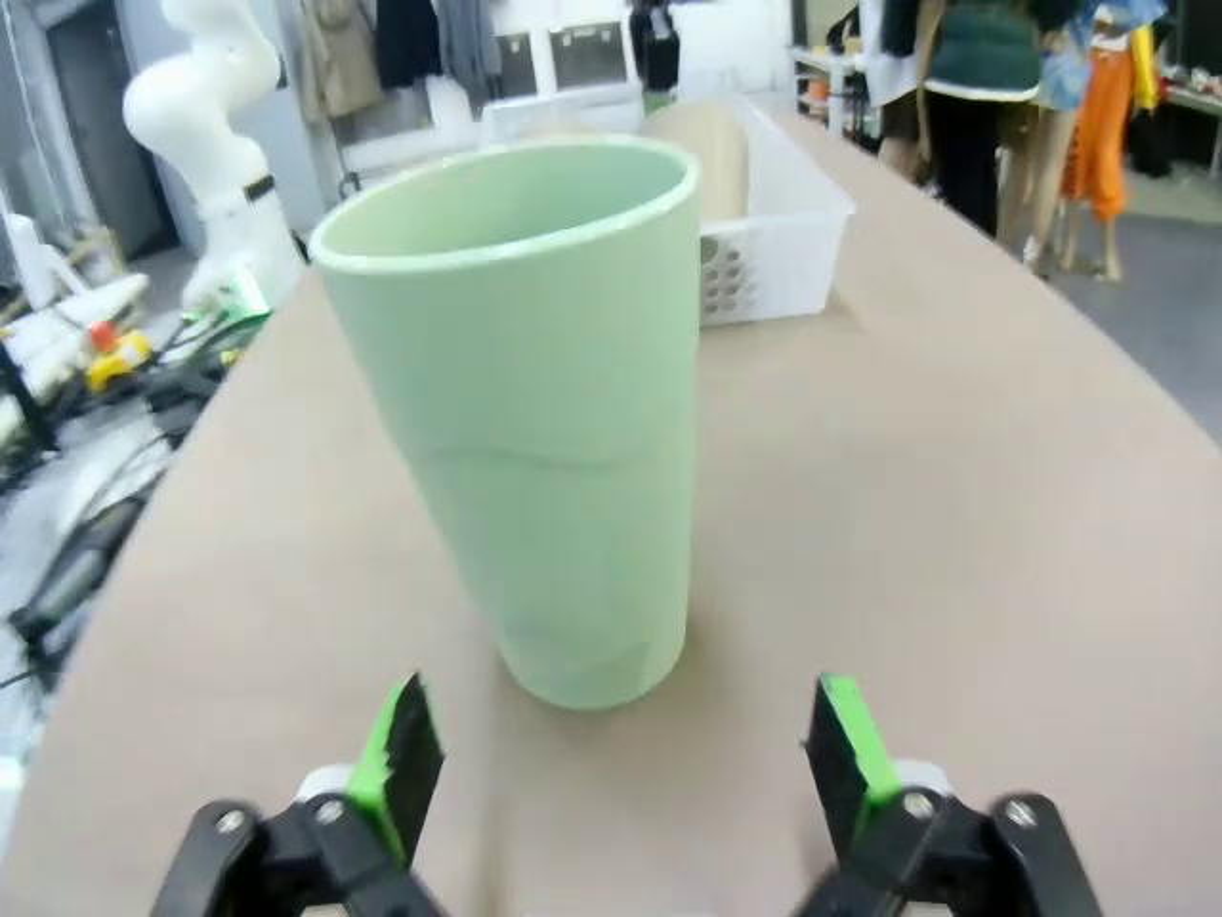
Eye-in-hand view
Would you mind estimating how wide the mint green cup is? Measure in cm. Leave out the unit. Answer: 7.1
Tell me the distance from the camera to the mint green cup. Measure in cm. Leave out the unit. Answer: 11.3
